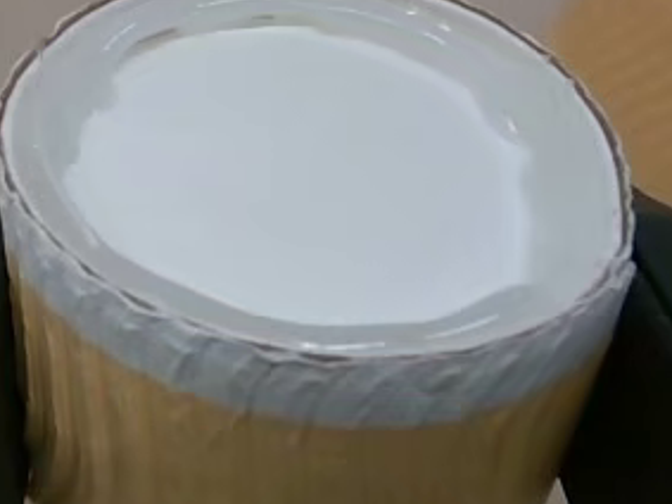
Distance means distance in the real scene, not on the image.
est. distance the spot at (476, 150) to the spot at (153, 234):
30 mm
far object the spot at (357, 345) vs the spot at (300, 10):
the spot at (300, 10)
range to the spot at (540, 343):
69 mm
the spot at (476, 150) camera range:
82 mm
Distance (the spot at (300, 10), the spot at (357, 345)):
40 mm
